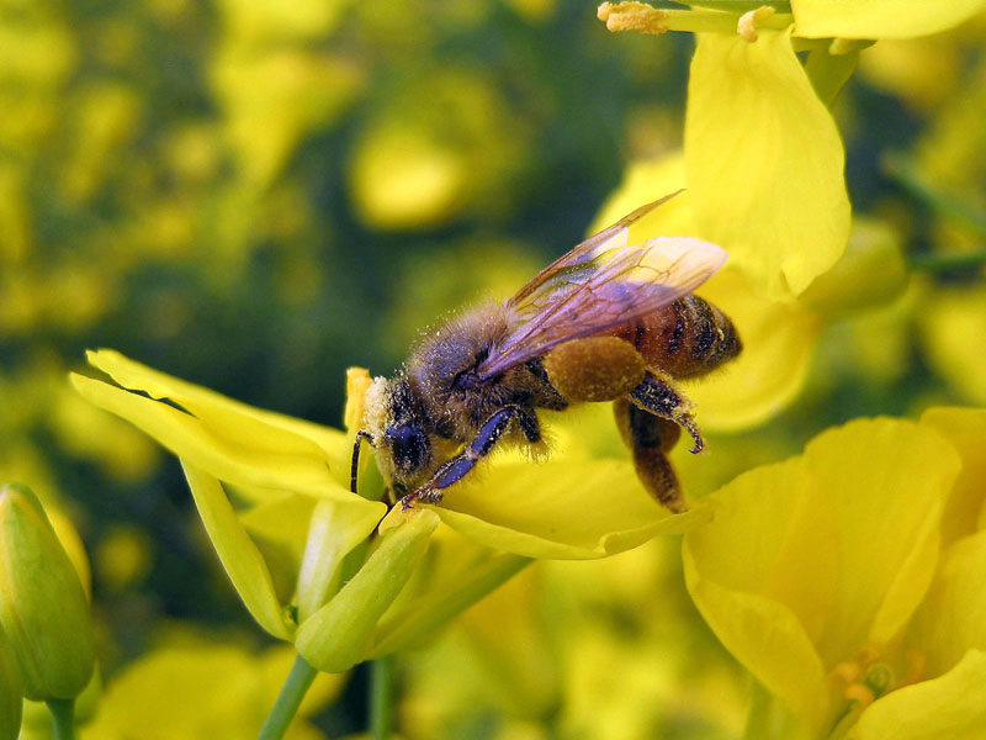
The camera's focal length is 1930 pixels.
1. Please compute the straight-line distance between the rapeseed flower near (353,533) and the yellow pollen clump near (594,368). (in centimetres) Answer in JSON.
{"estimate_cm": 0.9}
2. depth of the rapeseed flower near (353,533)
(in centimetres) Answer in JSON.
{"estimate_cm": 6.1}
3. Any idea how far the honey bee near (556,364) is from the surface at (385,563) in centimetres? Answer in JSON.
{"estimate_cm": 0.9}
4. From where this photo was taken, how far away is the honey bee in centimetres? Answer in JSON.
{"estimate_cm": 6.3}
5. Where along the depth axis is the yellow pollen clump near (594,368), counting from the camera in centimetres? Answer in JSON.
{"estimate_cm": 6.3}
